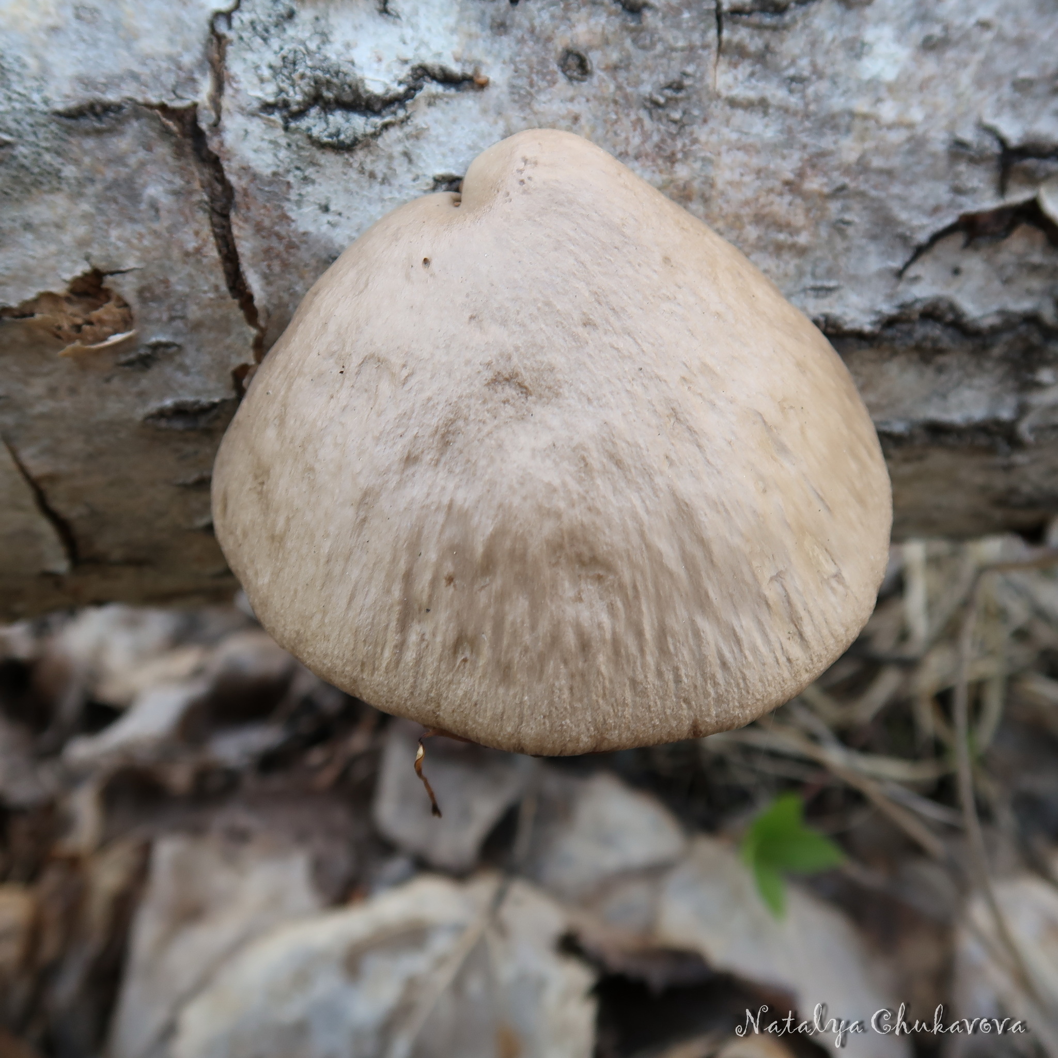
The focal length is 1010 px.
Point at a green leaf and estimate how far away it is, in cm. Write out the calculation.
Location: (785, 849)
Endpoints: (772, 912), (798, 796)
Span in pixels = √((798 − 772)² + (912 − 796)²) = 119 px
Actual span ≈ 2.0 cm
Depth = focal length × actual span ÷ span in pixels = 1010 × 2.0 ÷ 119 = 17.0 cm
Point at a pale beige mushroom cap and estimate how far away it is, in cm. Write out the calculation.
Location: (557, 469)
Endpoints: (245, 400), (885, 543)
Span in pixels = √((885 − 245)² + (543 − 400)²) = 656 px
Actual span ≈ 6.9 cm
Depth = focal length × actual span ÷ span in pixels = 1010 × 6.9 ÷ 656 = 10.6 cm
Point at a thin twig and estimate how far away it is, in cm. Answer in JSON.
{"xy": [422, 757], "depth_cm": 11.9}
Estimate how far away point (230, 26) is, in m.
0.115
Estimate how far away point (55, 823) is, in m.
0.203
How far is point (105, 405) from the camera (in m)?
0.132
